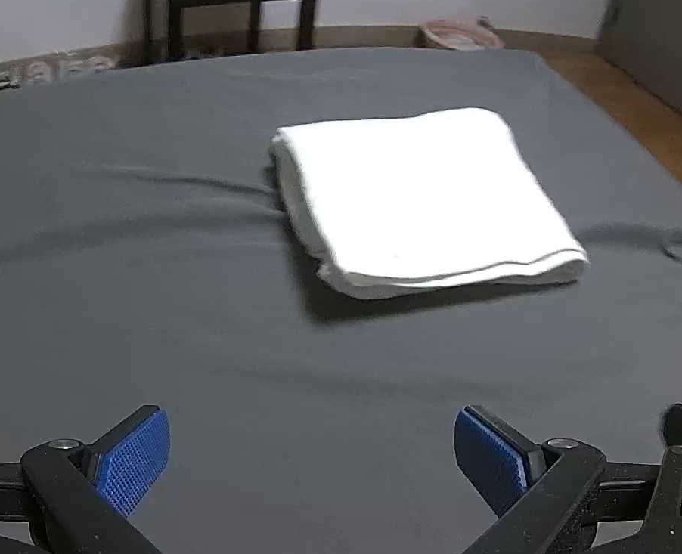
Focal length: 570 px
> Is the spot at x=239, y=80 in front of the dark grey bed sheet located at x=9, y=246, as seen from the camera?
No.
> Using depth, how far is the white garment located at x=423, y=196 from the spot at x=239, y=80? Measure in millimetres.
The distance is about 305 millimetres.
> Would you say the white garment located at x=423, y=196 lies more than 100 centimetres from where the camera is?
No.
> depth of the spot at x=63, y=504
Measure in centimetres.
The depth is 7.3 centimetres.
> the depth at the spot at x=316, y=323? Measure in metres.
Maybe 0.389 metres.
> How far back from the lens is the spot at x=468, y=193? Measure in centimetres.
Around 45.3 centimetres.
